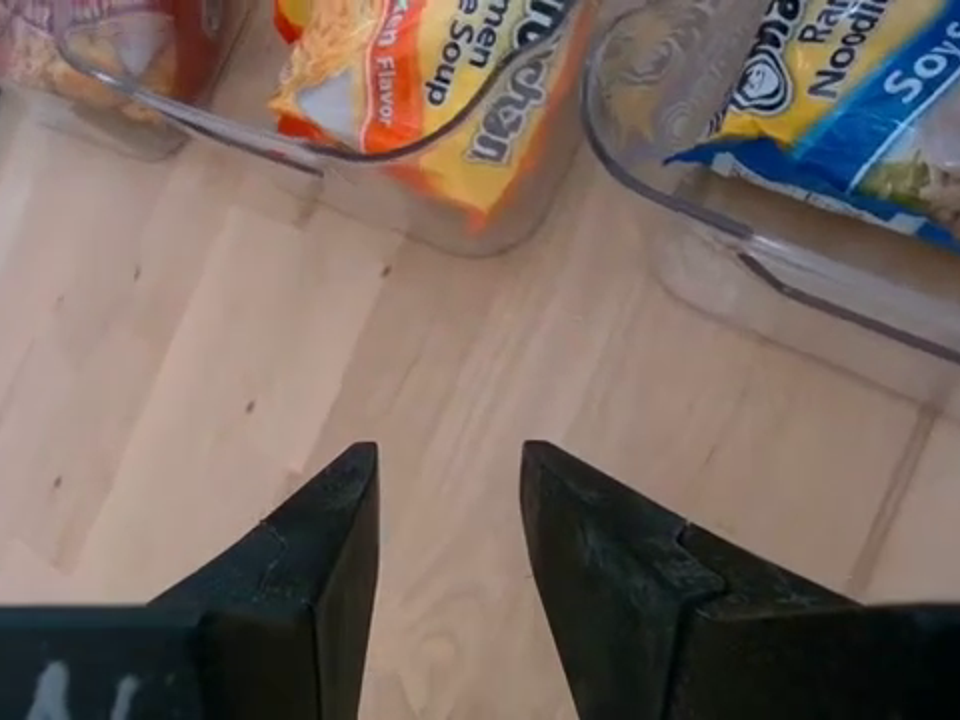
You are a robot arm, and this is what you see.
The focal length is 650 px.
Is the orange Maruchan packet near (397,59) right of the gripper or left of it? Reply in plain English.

The answer is left.

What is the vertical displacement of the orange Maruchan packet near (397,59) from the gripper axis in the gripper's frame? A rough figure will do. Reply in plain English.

About 3 inches up.

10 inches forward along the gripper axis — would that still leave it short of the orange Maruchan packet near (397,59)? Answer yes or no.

No

